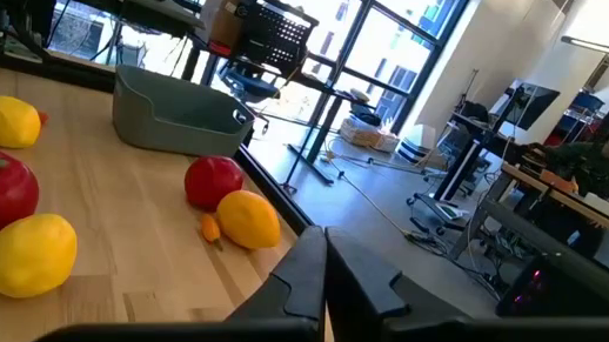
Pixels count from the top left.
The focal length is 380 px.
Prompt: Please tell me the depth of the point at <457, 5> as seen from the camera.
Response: 5.14 m.

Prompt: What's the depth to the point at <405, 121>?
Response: 5.58 m.

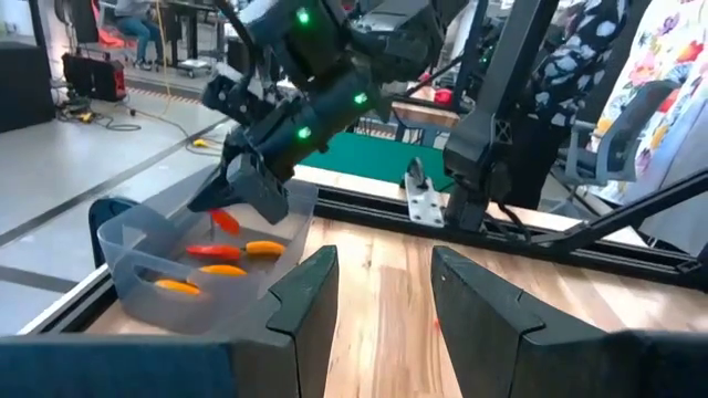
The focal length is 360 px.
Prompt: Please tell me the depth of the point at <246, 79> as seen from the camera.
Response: 0.29 m.

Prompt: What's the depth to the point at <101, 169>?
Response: 2.38 m.

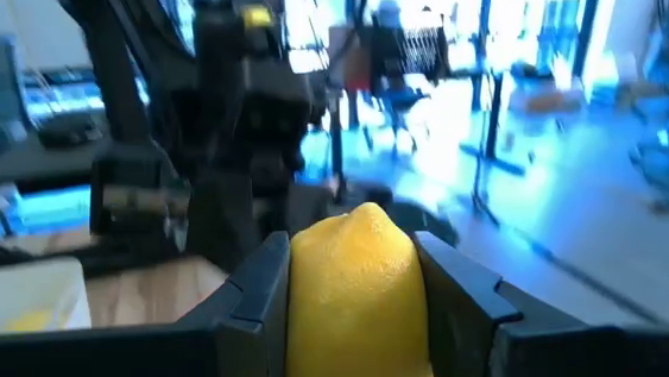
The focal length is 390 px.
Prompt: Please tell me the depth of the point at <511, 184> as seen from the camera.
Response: 2.88 m.

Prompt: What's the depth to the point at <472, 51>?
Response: 4.09 m.

